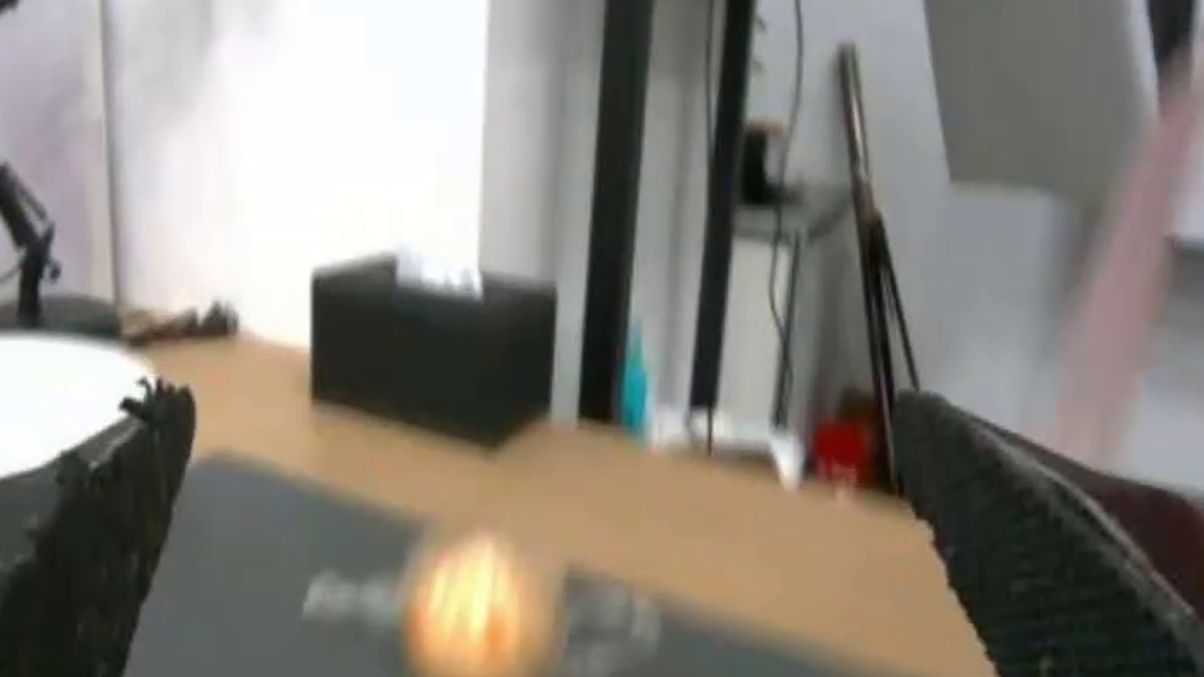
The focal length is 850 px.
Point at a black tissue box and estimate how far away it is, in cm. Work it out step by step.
Location: (443, 361)
Edges: (311, 326), (552, 373)
Span in the image = √((552 − 311)² + (373 − 326)²) = 246 px
True span ≈ 22.9 cm
Depth = focal length × true span ÷ span in the image = 850 × 22.9 ÷ 246 = 79.1 cm
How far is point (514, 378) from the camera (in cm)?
74.5
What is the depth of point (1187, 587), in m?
0.078
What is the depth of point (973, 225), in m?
2.627
